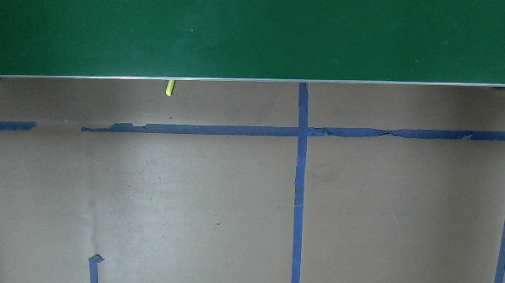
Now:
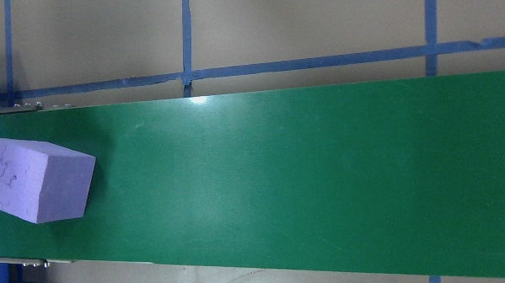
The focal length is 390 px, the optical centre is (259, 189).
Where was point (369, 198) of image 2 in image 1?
[247, 9]
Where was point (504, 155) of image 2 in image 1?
out of view
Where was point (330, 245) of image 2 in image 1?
[211, 53]
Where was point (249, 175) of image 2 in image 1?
out of view
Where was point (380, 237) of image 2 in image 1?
[255, 45]
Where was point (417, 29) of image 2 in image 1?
out of view
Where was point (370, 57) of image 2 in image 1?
out of view
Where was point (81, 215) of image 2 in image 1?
out of view
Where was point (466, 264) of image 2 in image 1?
[322, 68]
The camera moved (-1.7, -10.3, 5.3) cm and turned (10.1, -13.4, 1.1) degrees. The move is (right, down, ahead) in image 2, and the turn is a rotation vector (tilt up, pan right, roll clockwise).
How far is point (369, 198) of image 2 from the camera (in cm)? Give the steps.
Match in image 1: (247, 9)
Lens distortion: small
With the camera's turn undone = (247, 9) rotated by (-10.1, 13.4, -1.1) degrees = (335, 84)
Shift in y = 84 − 198 = -114 px
Pixels from centre = 84 − 189 = -105 px
Depth = (focal length × move down − pixels from centre × move ahead) / shift = (390 × (-10.3) − (-105) × 5.3) / (-114) = (-4017 − (-556.5)) / (-114) = -3460.5 / (-114) = 30.4 cm
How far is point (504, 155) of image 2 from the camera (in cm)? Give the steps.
Match in image 1: out of view, so can't triangulate
Depth by eye ≈ 27.8 cm
